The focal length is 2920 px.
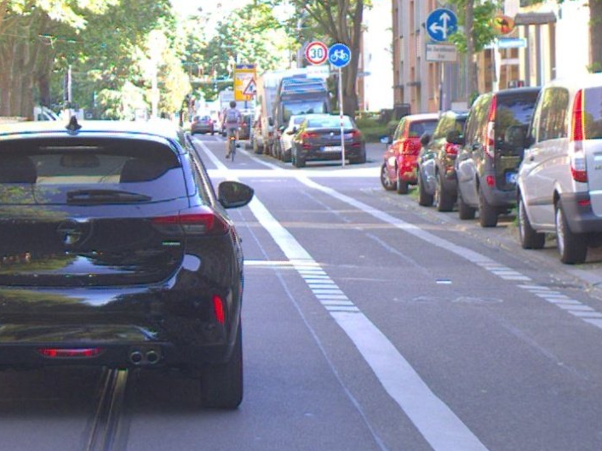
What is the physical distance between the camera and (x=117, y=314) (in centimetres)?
1358

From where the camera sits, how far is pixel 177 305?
13.8 meters

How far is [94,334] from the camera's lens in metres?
13.6

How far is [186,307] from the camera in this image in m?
13.7

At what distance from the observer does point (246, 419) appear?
14208 mm

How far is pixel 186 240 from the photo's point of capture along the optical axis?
13.7 m

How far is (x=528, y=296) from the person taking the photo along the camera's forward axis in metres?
24.8

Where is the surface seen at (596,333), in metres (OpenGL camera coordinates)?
(2.08, -0.76, -20.71)

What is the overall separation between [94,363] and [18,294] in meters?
0.52

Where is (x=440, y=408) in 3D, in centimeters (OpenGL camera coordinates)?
(74, -96, -1545)

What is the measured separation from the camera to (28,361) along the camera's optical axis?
13.7 meters

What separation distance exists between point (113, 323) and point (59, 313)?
26cm

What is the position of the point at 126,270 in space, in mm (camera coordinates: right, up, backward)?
(-821, -211, -13699)

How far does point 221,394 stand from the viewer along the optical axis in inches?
560
